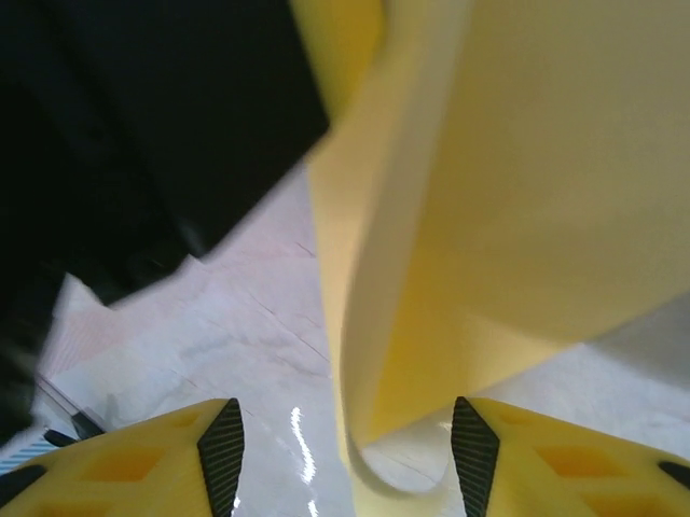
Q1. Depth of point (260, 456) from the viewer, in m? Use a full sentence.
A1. Point (260, 456) has a depth from the camera of 0.231 metres.

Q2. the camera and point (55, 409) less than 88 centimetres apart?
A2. yes

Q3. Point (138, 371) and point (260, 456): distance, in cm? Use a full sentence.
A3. The 3D distance between point (138, 371) and point (260, 456) comes to 12.5 centimetres.

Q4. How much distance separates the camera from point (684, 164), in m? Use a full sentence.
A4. In this image, the depth of point (684, 164) is roughly 0.078 metres.

